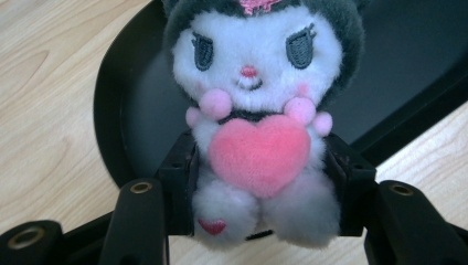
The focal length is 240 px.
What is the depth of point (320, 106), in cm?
7.3
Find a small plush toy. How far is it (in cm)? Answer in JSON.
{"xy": [265, 53], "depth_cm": 6.3}
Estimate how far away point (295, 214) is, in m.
0.06
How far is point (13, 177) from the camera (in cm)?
16.8
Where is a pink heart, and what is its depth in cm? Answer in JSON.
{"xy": [258, 151], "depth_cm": 6.1}
